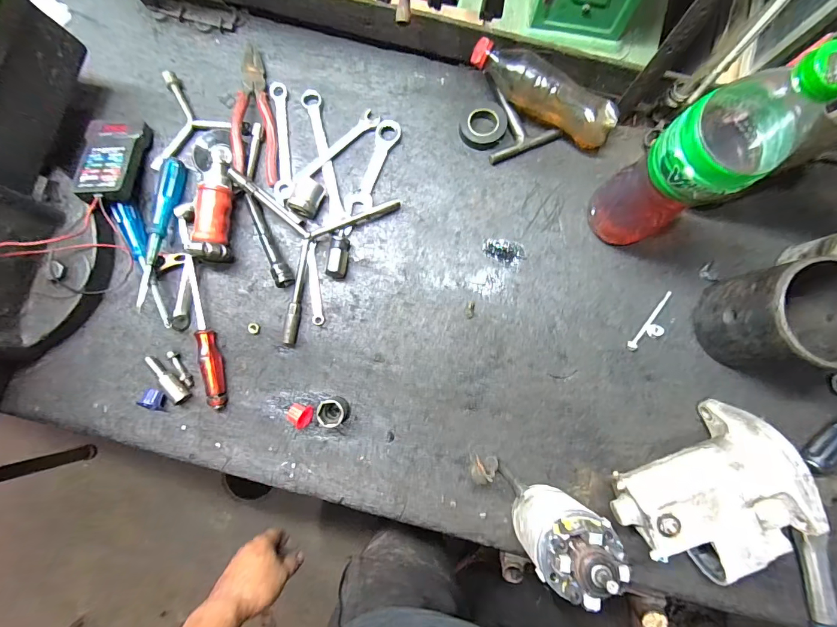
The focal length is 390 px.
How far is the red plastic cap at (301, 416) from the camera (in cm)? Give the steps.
Opposite edges: (285, 416), (313, 416)
Physical size across the line of sight ≈ 3.4 cm
Apparent size = 313 − 285 = 28 px
Distance from the camera = focal length × physical size / apparent size = 390 × 3.4 / 28 = 47.4 cm
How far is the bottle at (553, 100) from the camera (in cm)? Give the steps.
Opposite edges: (473, 48), (609, 133)
Physical size across the line of sight ≈ 19.8 cm
Apparent size = √((609 − 473)² + (133 − 48)²) = 160 px
Distance from the camera = focal length × physical size / apparent size = 390 × 19.8 / 160 = 48.3 cm
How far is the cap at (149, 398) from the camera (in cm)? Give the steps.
Opposite edges: (137, 401), (166, 401)
Physical size across the line of sight ≈ 3.5 cm
Apparent size = 166 − 137 = 29 px
Distance from the camera = focal length × physical size / apparent size = 390 × 3.5 / 29 = 47.1 cm
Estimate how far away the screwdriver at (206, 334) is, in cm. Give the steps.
Opposite edges: (190, 255), (219, 410)
Physical size across the line of sight ≈ 19.4 cm
Apparent size = √((219 − 190)² + (410 − 255)²) = 158 px
Distance from the camera = focal length × physical size / apparent size = 390 × 19.4 / 158 = 47.9 cm
